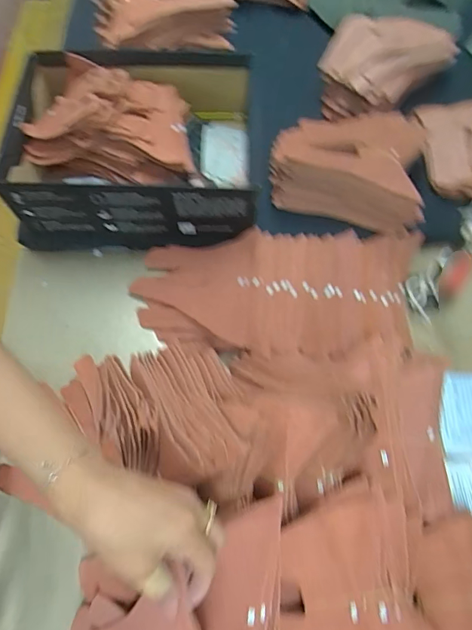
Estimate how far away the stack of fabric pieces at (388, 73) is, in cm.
69.2
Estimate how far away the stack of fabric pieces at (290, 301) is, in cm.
58.7
